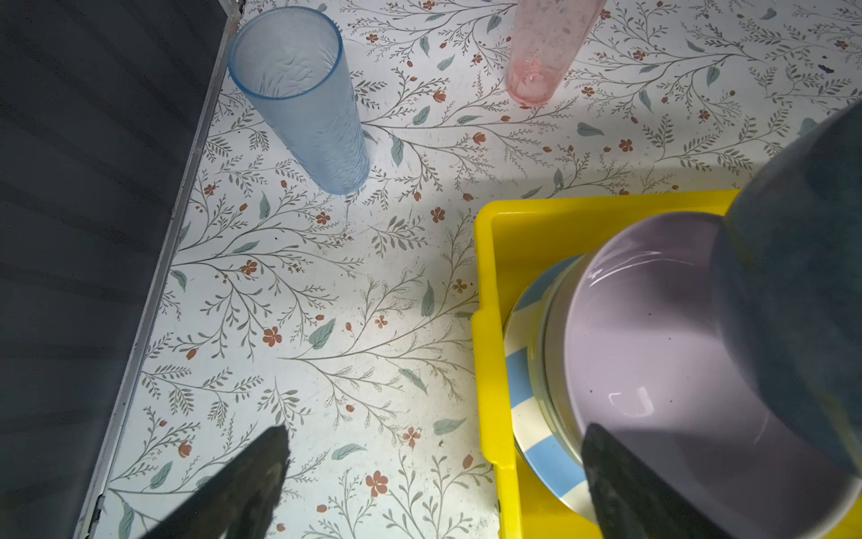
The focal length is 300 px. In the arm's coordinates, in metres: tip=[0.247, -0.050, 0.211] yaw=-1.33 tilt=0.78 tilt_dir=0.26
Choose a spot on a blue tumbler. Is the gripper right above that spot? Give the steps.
Blue tumbler: pixel (303, 102)
Spot straight below the gripper: (433, 398)
Gap right in the picture ≈ -0.089 m
Gap up in the picture ≈ 0.192 m
Picture right, in the arm's axes = (cos(yaw), sin(yaw)) = (cos(-1.33), sin(-1.33)) = (0.238, -0.971)
Picture up, in the arm's axes = (-sin(yaw), cos(yaw)) = (0.971, 0.238)
Move = gap right × picture right + gap up × picture up = -0.089 × (0.238, -0.971) + 0.192 × (0.971, 0.238) = (0.165, 0.132) m
New position = tip + move = (0.247, -0.050) + (0.165, 0.132) = (0.412, 0.082) m
Length of the move = √(0.165² + 0.132²) = 0.211 m
Lined up (within 0.02 m)? 0.211 ≥ 0.02, so no
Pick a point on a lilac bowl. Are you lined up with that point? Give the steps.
Lilac bowl: pixel (653, 336)
Spot straight below the gripper: (433, 398)
Gap right in the picture ≈ 0.133 m
Gap up in the picture ≈ 0.038 m
Picture right, in the arm's axes = (cos(yaw), sin(yaw)) = (cos(-1.33), sin(-1.33)) = (0.238, -0.971)
Picture up, in the arm's axes = (-sin(yaw), cos(yaw)) = (0.971, 0.238)
Move = gap right × picture right + gap up × picture up = 0.133 × (0.238, -0.971) + 0.038 × (0.971, 0.238) = (0.069, -0.120) m
New position = tip + move = (0.247, -0.050) + (0.069, -0.120) = (0.316, -0.170) m
Length of the move = √(0.069² + (-0.120)²) = 0.138 m
Lined up (within 0.02 m)? 0.138 ≥ 0.02, so no
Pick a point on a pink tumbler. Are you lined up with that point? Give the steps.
Pink tumbler: pixel (545, 50)
Spot straight below the gripper: (433, 398)
Gap right in the picture ≈ 0.116 m
Gap up in the picture ≈ 0.303 m
Picture right, in the arm's axes = (cos(yaw), sin(yaw)) = (cos(-1.33), sin(-1.33)) = (0.238, -0.971)
Picture up, in the arm's axes = (-sin(yaw), cos(yaw)) = (0.971, 0.238)
Move = gap right × picture right + gap up × picture up = 0.116 × (0.238, -0.971) + 0.303 × (0.971, 0.238) = (0.322, -0.041) m
New position = tip + move = (0.247, -0.050) + (0.322, -0.041) = (0.569, -0.091) m
Length of the move = √(0.322² + (-0.041)²) = 0.325 m
Lined up (within 0.02 m)? 0.325 ≥ 0.02, so no
